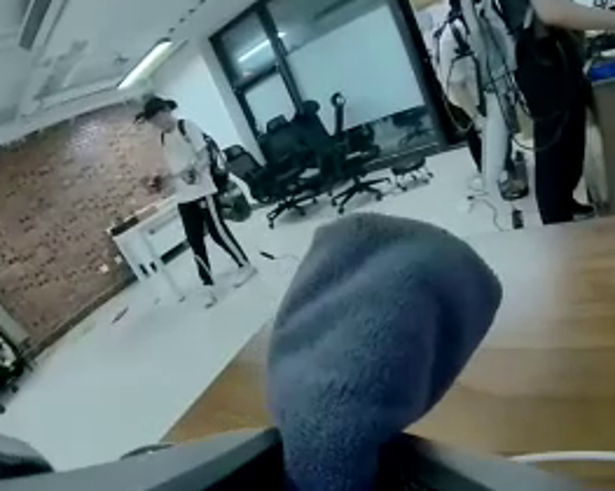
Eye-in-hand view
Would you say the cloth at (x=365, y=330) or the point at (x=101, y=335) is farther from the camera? point at (x=101, y=335)
